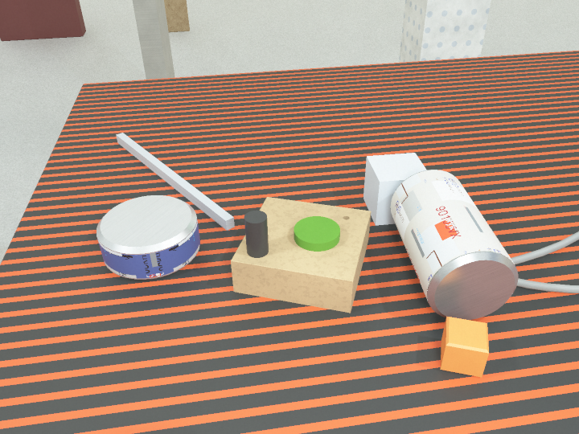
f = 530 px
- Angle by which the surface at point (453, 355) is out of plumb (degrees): 0
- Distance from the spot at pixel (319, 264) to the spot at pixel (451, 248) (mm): 98
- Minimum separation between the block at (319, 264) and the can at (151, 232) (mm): 46
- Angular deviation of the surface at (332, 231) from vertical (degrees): 90
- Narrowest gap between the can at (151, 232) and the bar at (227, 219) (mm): 25
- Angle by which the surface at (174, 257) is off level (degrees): 90
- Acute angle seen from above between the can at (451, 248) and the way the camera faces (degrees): 4
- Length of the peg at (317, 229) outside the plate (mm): 8
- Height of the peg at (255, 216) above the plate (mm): 33
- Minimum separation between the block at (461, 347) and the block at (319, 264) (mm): 69
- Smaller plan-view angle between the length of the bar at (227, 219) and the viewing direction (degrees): 39
